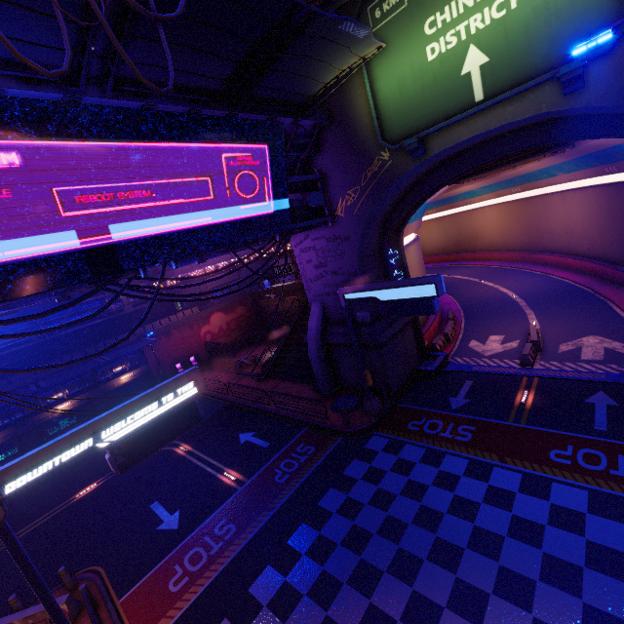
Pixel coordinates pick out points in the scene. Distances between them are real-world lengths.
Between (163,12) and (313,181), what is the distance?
1020 centimetres

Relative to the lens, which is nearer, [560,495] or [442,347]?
[560,495]

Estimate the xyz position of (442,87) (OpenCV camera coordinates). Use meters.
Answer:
(4.77, -8.24, 11.44)

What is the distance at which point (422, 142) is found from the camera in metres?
12.9

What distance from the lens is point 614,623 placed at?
720 centimetres

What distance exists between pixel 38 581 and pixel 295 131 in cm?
1667

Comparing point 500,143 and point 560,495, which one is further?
point 500,143

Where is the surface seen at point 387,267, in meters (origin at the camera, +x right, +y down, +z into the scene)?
(4.62, -2.71, 19.08)

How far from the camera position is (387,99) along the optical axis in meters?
12.8

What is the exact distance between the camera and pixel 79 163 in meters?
8.07

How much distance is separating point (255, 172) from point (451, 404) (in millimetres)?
14773

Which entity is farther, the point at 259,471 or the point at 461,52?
the point at 259,471

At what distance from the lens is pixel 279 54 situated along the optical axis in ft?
31.8

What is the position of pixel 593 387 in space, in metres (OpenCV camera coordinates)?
(13.24, 3.56, 14.69)

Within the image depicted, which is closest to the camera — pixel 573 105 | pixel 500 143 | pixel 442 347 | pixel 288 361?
pixel 573 105

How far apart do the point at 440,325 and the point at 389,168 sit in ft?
54.7

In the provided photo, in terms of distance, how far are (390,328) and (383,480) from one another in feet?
26.5

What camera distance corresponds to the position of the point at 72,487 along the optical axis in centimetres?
1939

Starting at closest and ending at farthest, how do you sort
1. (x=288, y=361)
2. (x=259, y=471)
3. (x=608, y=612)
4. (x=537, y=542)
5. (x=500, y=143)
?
(x=608, y=612) < (x=537, y=542) < (x=500, y=143) < (x=259, y=471) < (x=288, y=361)

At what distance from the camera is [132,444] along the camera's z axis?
27.9 ft

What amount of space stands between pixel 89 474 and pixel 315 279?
63.6ft

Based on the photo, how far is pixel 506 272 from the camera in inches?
1469

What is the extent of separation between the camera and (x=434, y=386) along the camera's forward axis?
18.6 m
